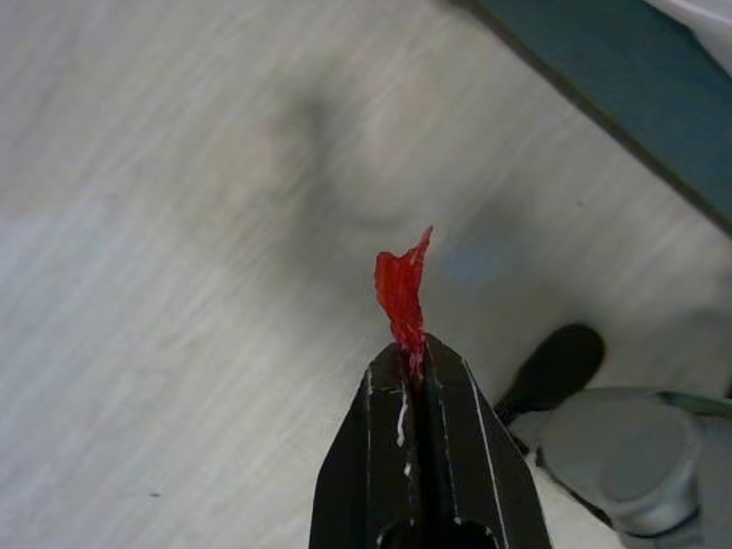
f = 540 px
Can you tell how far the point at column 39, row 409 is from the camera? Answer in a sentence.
I'd estimate 70.3 cm.

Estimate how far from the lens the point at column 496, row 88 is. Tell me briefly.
Estimated at 60.0 cm.

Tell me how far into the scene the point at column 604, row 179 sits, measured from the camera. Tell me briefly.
Roughly 59.1 cm from the viewpoint.

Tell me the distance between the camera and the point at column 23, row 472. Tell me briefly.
About 70.7 cm from the camera.

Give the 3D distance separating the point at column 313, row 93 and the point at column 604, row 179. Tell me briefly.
Approximately 34.3 cm.

